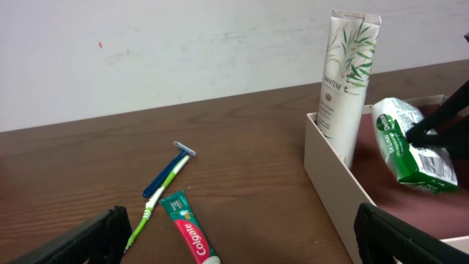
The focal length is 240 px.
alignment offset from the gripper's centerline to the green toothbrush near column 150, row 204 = 11.5 cm left, then 15.4 cm down
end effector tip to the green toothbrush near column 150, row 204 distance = 25.8 cm
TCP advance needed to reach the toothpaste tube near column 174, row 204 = 16.9 cm
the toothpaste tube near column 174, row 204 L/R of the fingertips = Left
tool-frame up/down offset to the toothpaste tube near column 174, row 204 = 15.1 cm down
